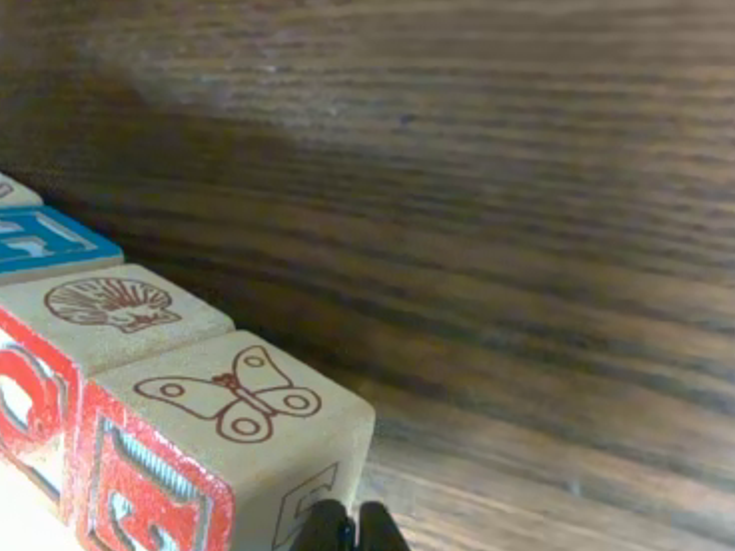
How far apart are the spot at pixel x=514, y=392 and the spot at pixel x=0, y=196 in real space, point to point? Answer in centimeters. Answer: About 11 cm
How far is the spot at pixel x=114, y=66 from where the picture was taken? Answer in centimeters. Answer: About 13 cm
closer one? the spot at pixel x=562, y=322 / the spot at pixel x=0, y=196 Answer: The spot at pixel x=562, y=322
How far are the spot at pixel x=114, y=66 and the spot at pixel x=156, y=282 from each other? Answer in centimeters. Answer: About 4 cm
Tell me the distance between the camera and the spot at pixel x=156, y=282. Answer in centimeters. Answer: About 12 cm
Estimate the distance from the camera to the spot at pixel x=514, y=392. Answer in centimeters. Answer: About 10 cm
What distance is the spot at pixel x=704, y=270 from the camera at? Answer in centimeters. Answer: About 9 cm
